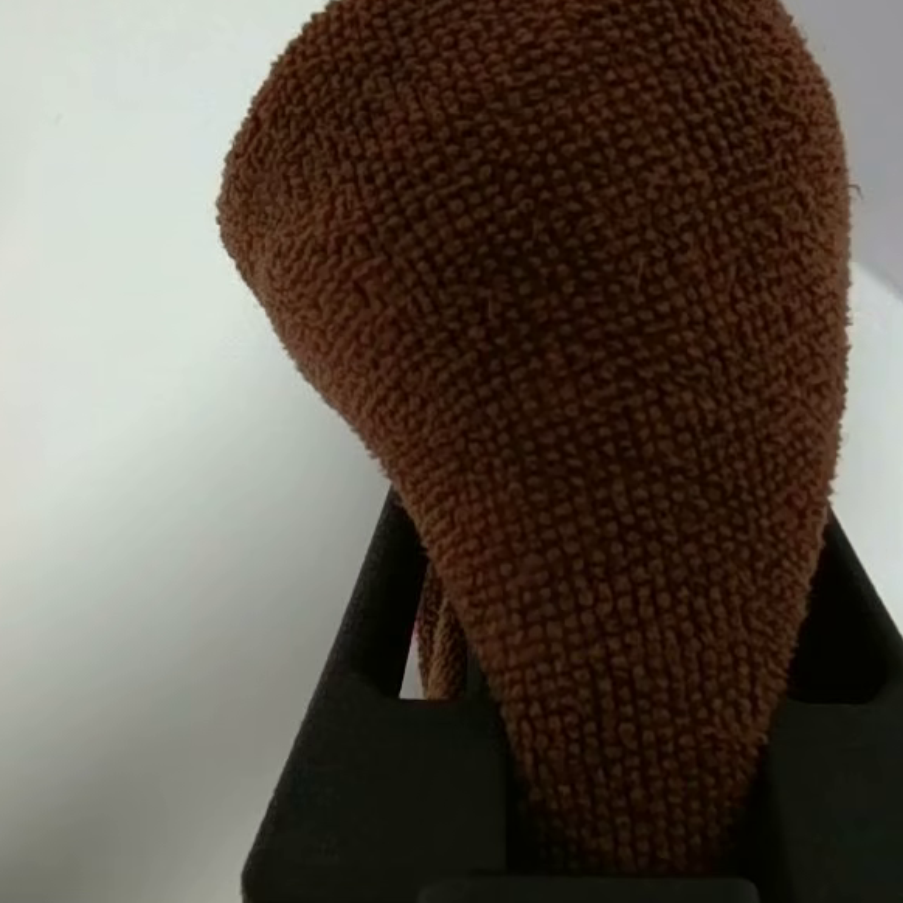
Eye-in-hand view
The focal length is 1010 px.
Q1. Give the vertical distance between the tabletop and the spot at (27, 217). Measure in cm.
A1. 0.0

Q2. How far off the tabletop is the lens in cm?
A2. 32.3

